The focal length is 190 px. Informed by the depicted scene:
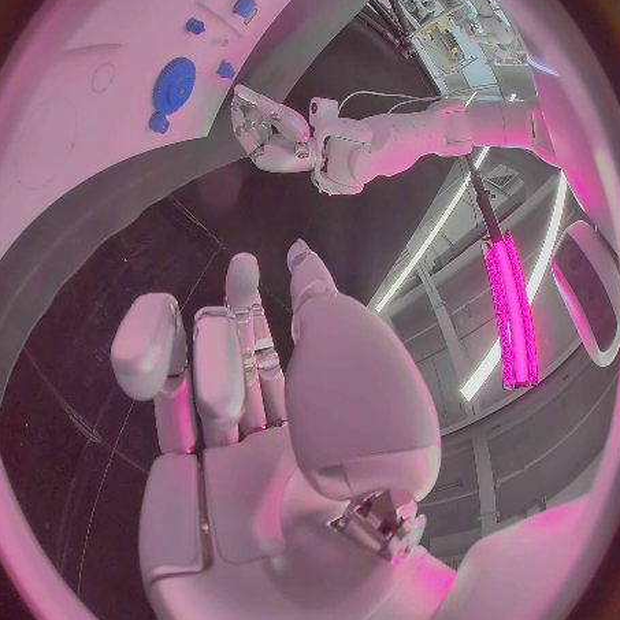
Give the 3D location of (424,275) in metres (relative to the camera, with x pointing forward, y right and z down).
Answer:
(2.747, 1.923, -0.462)

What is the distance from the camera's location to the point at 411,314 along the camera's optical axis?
117.72 inches

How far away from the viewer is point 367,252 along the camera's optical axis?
1.282 meters

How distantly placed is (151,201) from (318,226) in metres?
0.943

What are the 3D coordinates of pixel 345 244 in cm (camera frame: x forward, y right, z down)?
(119.9, 24.0, -35.2)

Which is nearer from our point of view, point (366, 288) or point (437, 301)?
point (366, 288)

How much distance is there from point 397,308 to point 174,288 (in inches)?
137.99

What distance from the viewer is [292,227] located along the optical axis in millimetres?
1032

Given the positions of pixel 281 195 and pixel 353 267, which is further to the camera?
pixel 353 267

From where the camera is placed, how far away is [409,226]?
1306mm

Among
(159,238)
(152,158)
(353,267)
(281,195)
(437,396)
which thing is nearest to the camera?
(152,158)

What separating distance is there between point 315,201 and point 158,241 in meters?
0.832

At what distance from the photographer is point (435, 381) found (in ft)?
7.026

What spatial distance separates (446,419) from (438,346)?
0.813 metres

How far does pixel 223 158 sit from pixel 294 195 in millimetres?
568

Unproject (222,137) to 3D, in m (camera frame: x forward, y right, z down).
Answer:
(0.346, -0.208, -0.342)

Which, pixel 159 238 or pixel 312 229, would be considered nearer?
pixel 159 238

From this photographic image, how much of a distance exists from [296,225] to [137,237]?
0.811 m

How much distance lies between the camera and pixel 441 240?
3108 millimetres

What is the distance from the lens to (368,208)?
1.143 meters

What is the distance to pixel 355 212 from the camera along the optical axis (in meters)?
1.125

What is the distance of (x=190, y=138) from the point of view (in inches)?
9.35

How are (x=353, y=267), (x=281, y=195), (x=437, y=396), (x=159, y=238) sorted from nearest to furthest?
(x=159, y=238)
(x=281, y=195)
(x=353, y=267)
(x=437, y=396)
